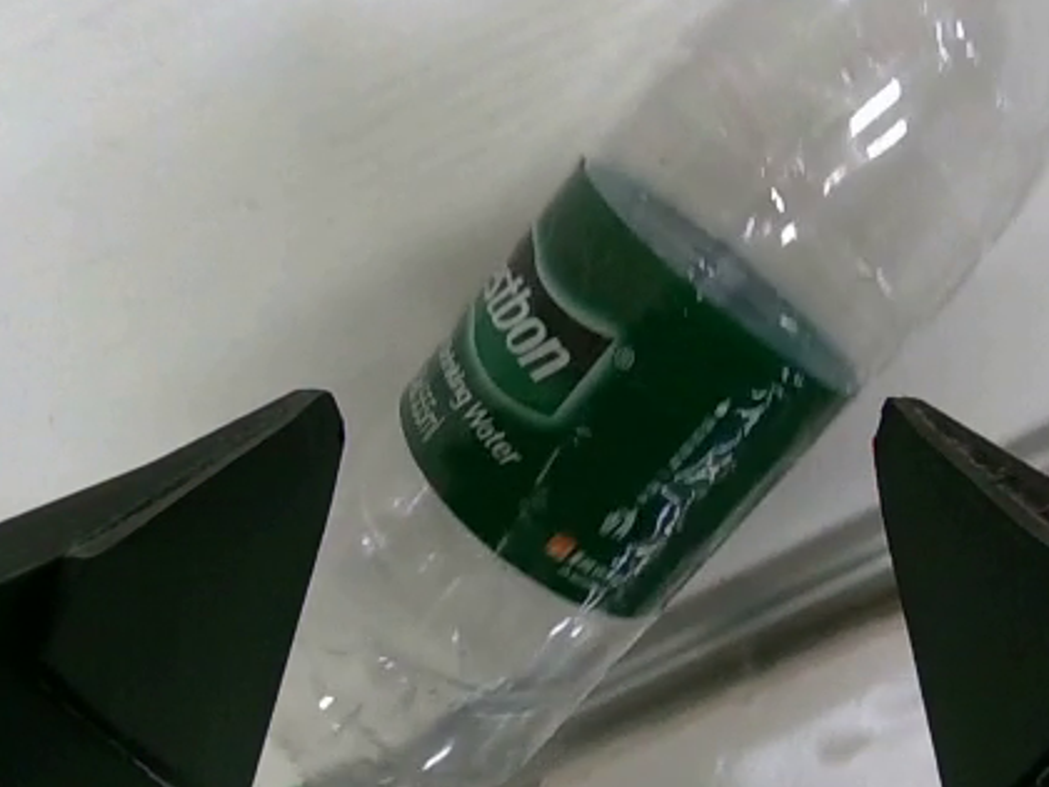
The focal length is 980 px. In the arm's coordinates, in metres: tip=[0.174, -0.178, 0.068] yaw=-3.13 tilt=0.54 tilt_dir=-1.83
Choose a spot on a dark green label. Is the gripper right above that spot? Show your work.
Dark green label: at (658, 376)
Where the gripper would land: (611, 417)
Error right in the image: about 0.006 m
Error up in the image: about 0.010 m
Image right, in the arm's axes = (cos(yaw), sin(yaw)) = (cos(-3.13), sin(-3.13)) = (-1.000, -0.012)
Image up, in the arm's axes = (-sin(yaw), cos(yaw)) = (0.012, -1.000)
Move = error right * image right + error up * image up = 0.006 * (-1.000, -0.012) + 0.010 * (0.012, -1.000) = (-0.006, -0.010) m
Target = tip + move = (0.174, -0.178) + (-0.006, -0.010) = (0.168, -0.188) m
Length of the move = sqrt((-0.006)^2 + (-0.010)^2) = 0.012 m
Lined up (within 0.02 m)? 0.012 < 0.02, so yes
